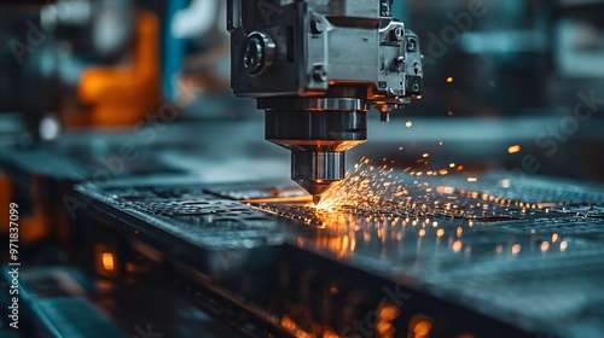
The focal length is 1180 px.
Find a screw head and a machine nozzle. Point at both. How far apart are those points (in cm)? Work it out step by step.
Screw head: pixel (257, 53), depth ≈ 88.1 cm
Machine nozzle: pixel (317, 170), depth ≈ 93.2 cm
Offset in the image plane ≈ 9.8 cm
Depth offset = 93.2 - 88.1 = 5.1 cm
Straight-line distance = √(offset in the image plane² + depth offset²) = √(9.8² + 5.1²) = 11.0 cm
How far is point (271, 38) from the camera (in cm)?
88.7
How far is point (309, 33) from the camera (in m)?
0.86
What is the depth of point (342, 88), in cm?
90.0
